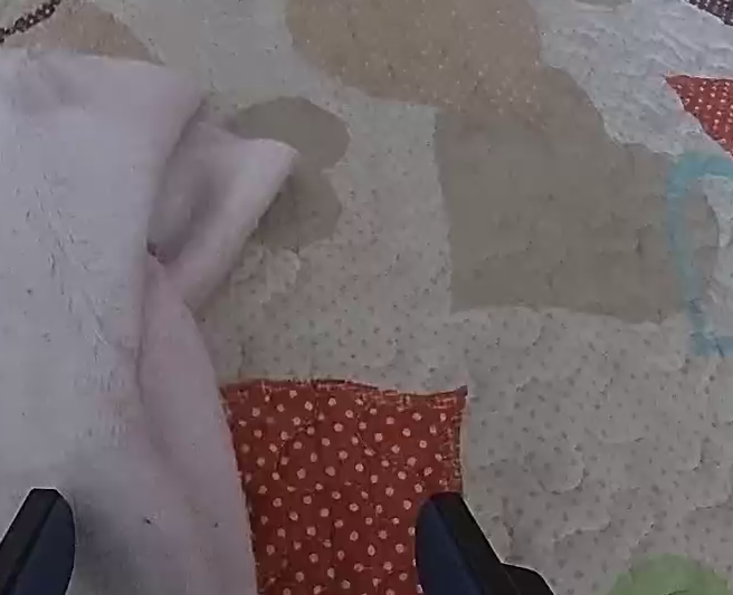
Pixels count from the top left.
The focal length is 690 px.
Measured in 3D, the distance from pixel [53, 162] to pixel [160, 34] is 138 mm.
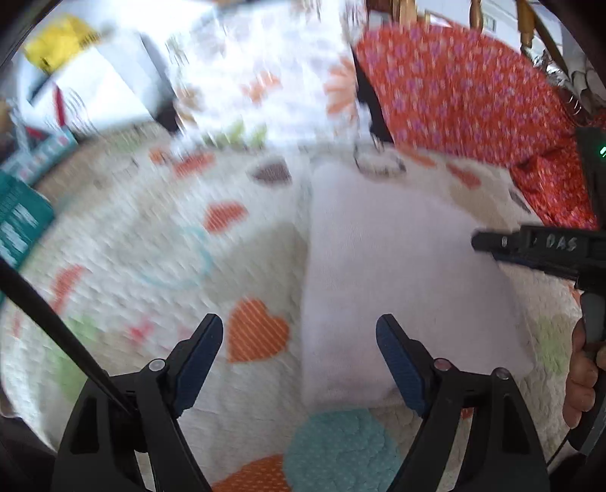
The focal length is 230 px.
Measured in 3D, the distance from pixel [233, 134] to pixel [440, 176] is 405 mm.
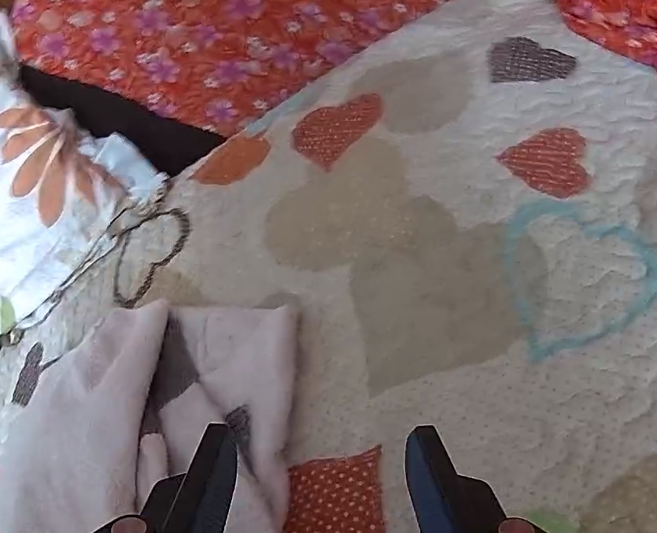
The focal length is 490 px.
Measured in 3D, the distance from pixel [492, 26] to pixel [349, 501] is 400 mm.
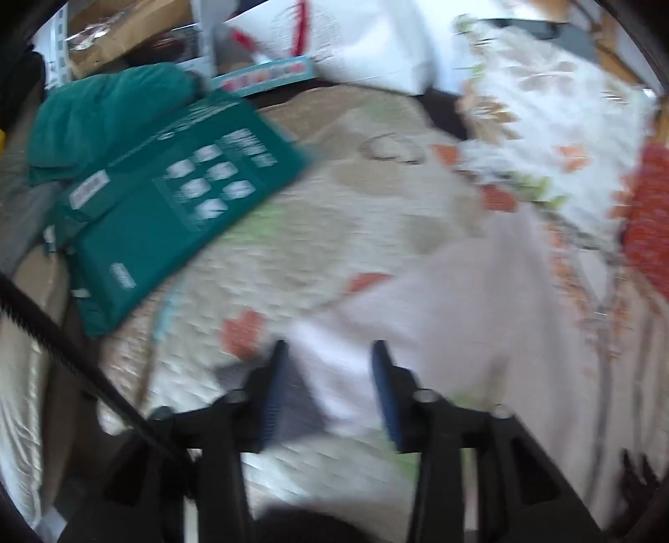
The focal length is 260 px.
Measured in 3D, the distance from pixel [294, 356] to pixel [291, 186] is 213 mm.
